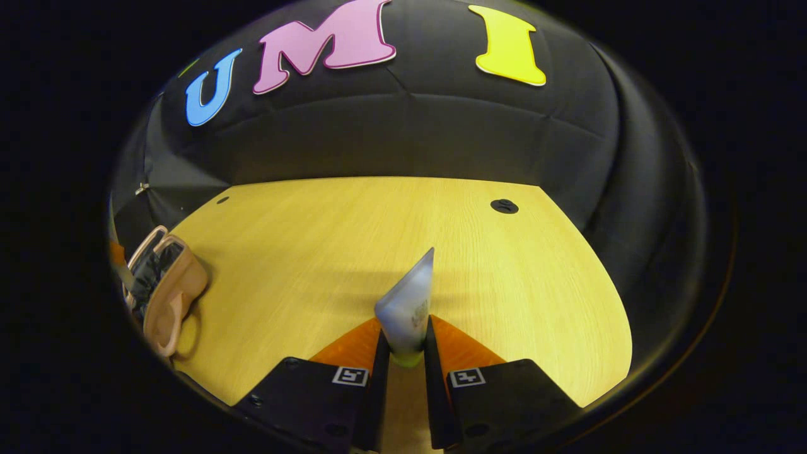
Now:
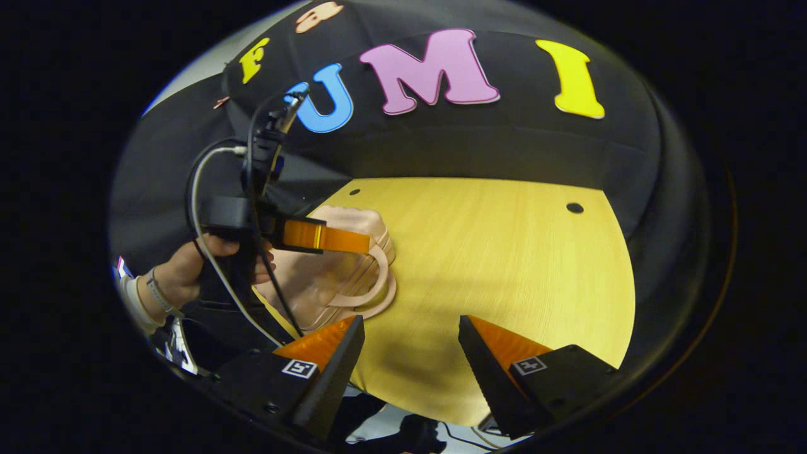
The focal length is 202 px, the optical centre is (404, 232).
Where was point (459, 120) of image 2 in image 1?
[338, 92]
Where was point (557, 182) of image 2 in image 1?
[475, 177]
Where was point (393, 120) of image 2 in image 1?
[261, 100]
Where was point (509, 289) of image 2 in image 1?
hidden
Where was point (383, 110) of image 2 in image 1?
[253, 89]
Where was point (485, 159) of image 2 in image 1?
[368, 145]
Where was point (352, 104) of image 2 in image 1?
[229, 88]
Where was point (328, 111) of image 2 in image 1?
[208, 100]
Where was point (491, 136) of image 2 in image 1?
[377, 109]
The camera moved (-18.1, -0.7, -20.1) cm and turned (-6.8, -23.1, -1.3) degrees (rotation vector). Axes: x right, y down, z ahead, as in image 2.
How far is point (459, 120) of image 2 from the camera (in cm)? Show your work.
In image 1: (338, 92)
Lens distortion: too large to triangulate
Depth by eye ≈ 51.3 cm
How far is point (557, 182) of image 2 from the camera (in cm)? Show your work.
In image 1: (475, 177)
Lens distortion: too large to triangulate
Depth by eye ≈ 53.4 cm
